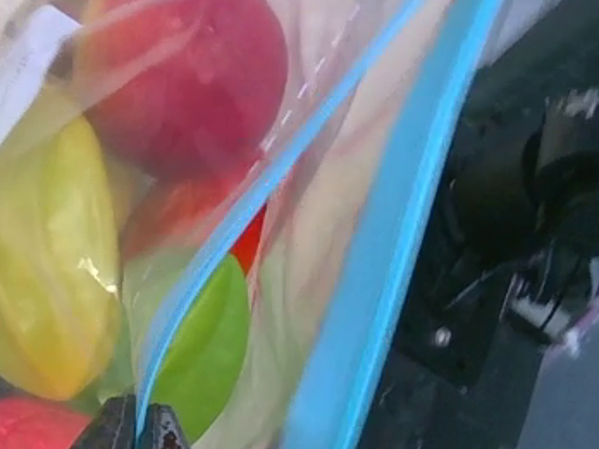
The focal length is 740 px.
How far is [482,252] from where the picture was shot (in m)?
0.427

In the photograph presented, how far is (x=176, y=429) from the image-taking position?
4.63 inches

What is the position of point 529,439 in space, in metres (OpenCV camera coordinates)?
(0.129, 0.124, 0.440)

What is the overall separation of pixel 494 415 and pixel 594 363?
91mm

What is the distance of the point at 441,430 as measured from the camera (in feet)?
1.339

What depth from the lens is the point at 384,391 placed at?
398 mm

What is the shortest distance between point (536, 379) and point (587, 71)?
366 mm

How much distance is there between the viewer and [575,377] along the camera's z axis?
0.472 m

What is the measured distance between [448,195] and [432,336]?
81mm

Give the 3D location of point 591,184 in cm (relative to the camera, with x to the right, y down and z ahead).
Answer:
(12.4, -1.6, 34.7)

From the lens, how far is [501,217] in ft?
1.329

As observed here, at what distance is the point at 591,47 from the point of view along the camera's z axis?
0.117 meters

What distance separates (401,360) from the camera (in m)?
0.409

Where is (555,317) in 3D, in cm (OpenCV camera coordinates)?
(15.0, 5.7, 47.1)

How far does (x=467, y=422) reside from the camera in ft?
1.372
